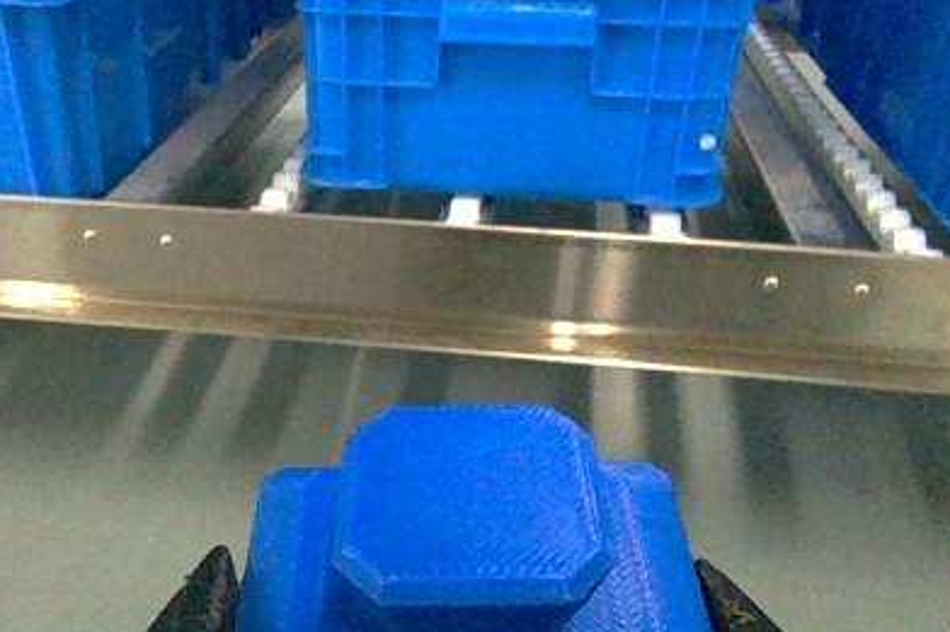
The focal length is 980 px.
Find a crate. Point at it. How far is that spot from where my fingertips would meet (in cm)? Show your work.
Where the fingertips would meet: at (465, 585), depth ≈ 10.0 cm
Crate: at (483, 61), depth ≈ 66.8 cm
Forward = object depth - fingertip depth = 66.8 - 10.0 = 56.8 cm
Right of the fingertips ≈ 6.1 cm
Down from the fingertips ≈ -23.2 cm
Straight-line distance = √(forward² + right² + down²) = √(56.8² + 6.1² + (-23.2)²) = 61.7 cm
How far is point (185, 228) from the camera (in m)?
0.672
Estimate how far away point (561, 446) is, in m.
0.080
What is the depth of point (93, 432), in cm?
103.6
